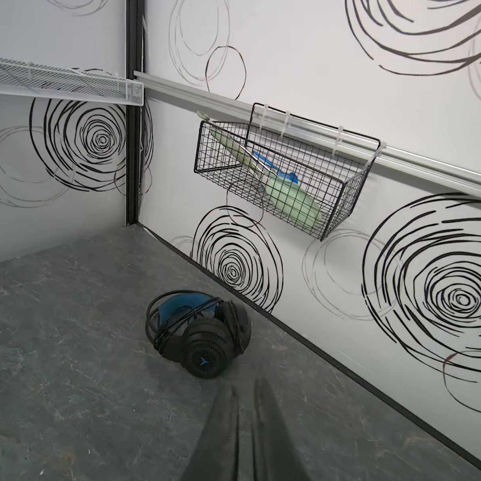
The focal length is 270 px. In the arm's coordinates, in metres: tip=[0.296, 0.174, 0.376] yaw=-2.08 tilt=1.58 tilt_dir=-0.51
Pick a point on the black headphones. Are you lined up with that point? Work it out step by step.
Black headphones: pixel (213, 339)
Going straight down, the gripper lands: below the image
Error right in the image ≈ 0.017 m
Error up in the image ≈ 0.281 m
Image right, in the arm's axes = (cos(yaw), sin(yaw)) = (cos(-2.08), sin(-2.08)) = (-0.487, -0.873)
Image up, in the arm's axes = (-sin(yaw), cos(yaw)) = (0.873, -0.487)
Move = error right * image right + error up * image up = 0.017 * (-0.487, -0.873) + 0.281 * (0.873, -0.487) = (0.237, -0.152) m
Goal = tip + move = (0.296, 0.174) + (0.237, -0.152) = (0.533, 0.022) m
Length of the move = sqrt(0.237^2 + (-0.152)^2) = 0.282 m
Lined up (within 0.02 m)? 0.282 >= 0.02, so no
